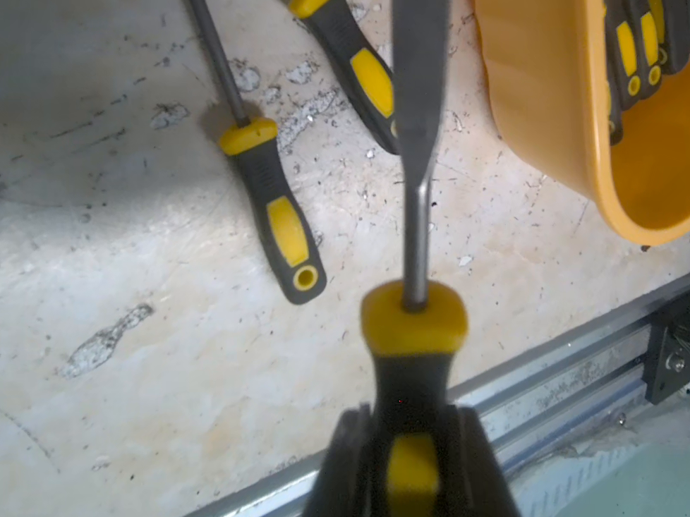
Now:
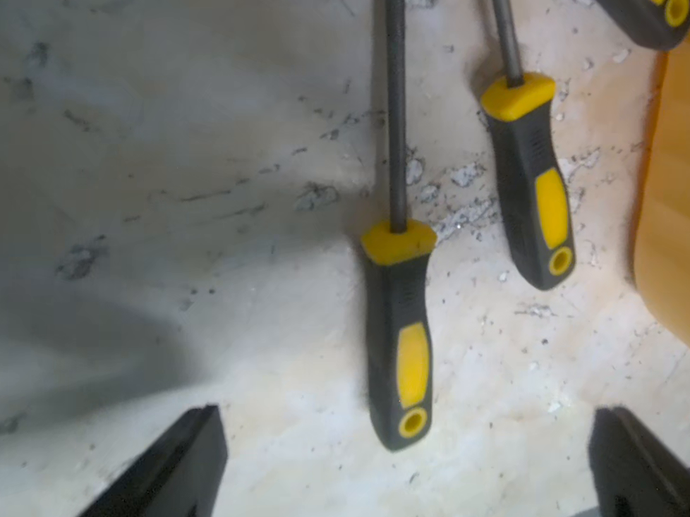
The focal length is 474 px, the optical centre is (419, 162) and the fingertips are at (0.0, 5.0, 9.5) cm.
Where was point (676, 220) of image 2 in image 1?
[504, 71]
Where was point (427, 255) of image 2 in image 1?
[272, 141]
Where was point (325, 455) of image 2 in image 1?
[254, 324]
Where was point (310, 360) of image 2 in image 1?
[211, 247]
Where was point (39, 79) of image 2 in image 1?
out of view
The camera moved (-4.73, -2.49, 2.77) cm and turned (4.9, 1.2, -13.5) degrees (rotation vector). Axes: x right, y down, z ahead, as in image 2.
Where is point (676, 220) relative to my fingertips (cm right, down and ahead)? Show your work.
Same point in image 1: (504, 71)
Lens distortion: small
Corrected for the turn = (504, 71) rotated by (-4.9, -1.2, 13.5) degrees = (507, 133)
Shift in x = 507 - 676 = -169 px
Pixels from centre = 507 - 419 = 88 px
Depth = (focal length * move right - pixels from centre * move ahead) / shift = (474 * (-4.73) - 88 * 2.77) / (-169) = (-2242.02 - 243.76) / (-169) = -2485.78 / (-169) = 14.7 cm
Right of the camera = (x - centre x) * depth / focal length = (676 - 419) * 14.7 / 474 = 8.0 cm
Down from the camera = (y - centre y) * depth / focal length = (220 - 162) * 14.7 / 474 = 1.8 cm
From the fingertips = (right, down, depth) - fingertips = (8.0, 1.8, 14.7) - (0.0, 5.0, 9.5) = (8.0, -3.2, 5.2) cm
Is that point where the fingertips would close? no
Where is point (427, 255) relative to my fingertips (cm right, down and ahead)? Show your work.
Same point in image 1: (272, 141)
Lens distortion: small
Corrected for the turn = (272, 141) rotated by (-4.9, -1.2, 13.5) degrees = (266, 146)
Shift in x = 266 - 427 = -161 px
Pixels from centre = 266 - 419 = -153 px
Depth = (focal length * move right - pixels from centre * move ahead) / shift = (474 * (-4.73) - (-153) * 2.77) / (-161) = (-2242.02 - (-423.81)) / (-161) = -1818.21 / (-161) = 11.3 cm
Right of the camera = (x - centre x) * depth / focal length = (427 - 419) * 11.3 / 474 = 0.2 cm
Down from the camera = (y - centre y) * depth / focal length = (255 - 162) * 11.3 / 474 = 2.2 cm
From the fingertips = (right, down, depth) - fingertips = (0.2, 2.2, 11.3) - (0.0, 5.0, 9.5) = (0.2, -2.8, 1.8) cm
Is that point where the fingertips would close? no
